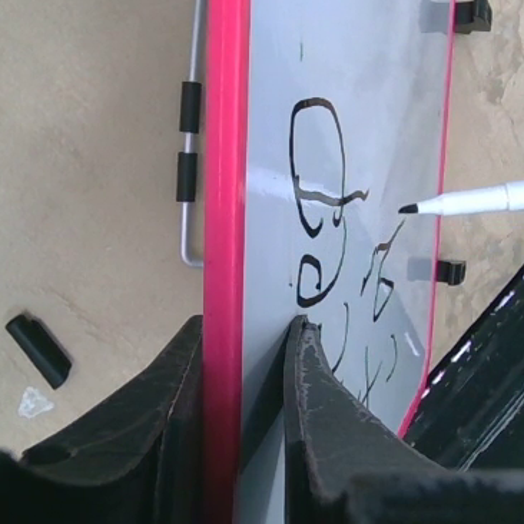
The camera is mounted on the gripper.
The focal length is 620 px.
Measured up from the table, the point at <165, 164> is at 0 millimetres.
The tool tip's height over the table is 191 millimetres.
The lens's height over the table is 329 millimetres.
